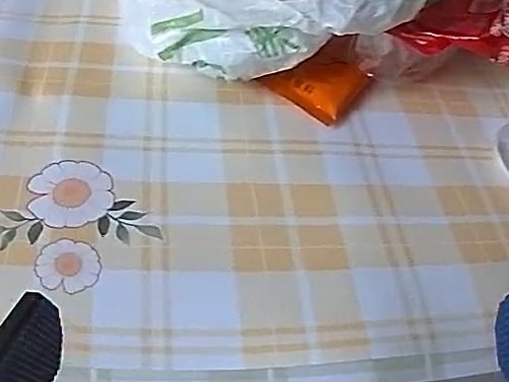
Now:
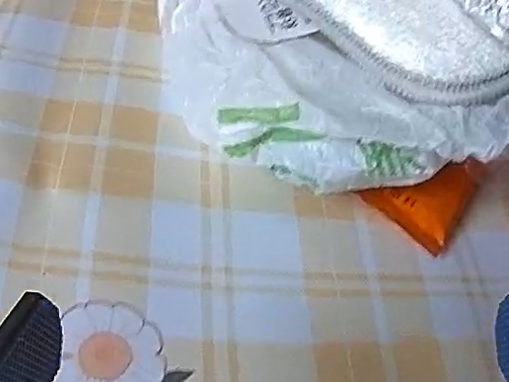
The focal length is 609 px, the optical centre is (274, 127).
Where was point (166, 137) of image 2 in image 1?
[121, 59]
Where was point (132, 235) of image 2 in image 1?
[94, 119]
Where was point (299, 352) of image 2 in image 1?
[214, 188]
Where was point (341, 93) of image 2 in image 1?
[233, 1]
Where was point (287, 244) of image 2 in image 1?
[209, 121]
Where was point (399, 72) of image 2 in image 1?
out of view
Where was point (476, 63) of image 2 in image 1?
out of view
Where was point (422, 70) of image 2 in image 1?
out of view
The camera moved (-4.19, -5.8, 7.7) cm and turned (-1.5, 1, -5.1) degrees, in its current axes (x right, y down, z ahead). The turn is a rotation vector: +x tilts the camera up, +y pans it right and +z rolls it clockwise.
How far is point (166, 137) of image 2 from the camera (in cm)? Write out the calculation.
Same point in image 1: (121, 59)
Lens distortion: small
With the camera's turn undone = (121, 59) rotated by (1.5, -1, 5.1) degrees = (117, 29)
Disparity in y = 29 - 137 = -108 px
Pixels from centre = 29 - 127 = -98 px
Depth = (focal length * move down - pixels from centre * move ahead) / disparity = (609 * (-5.8) - (-98) * 7.7) / (-108) = (-3532.2 - (-754.6)) / (-108) = -2777.6 / (-108) = 25.7 cm
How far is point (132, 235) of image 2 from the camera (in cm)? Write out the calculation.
Same point in image 1: (94, 119)
Lens distortion: too large to triangulate
Depth ≈ 21.2 cm
